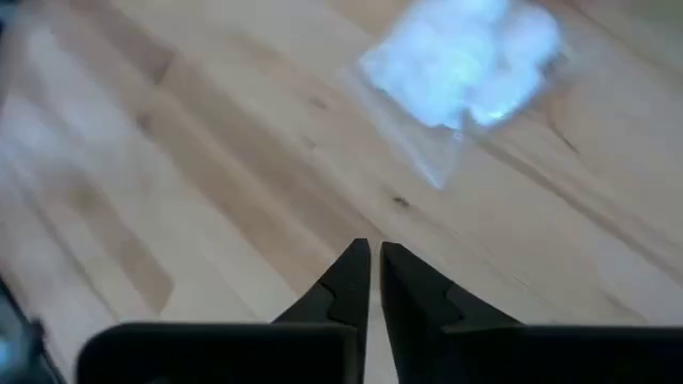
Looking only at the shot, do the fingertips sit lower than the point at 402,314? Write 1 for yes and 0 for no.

0

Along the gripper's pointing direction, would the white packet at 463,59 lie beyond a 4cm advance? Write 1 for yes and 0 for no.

1

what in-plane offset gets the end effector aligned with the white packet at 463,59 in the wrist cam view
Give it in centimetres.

4.9cm right and 5.8cm up

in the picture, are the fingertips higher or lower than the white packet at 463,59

lower

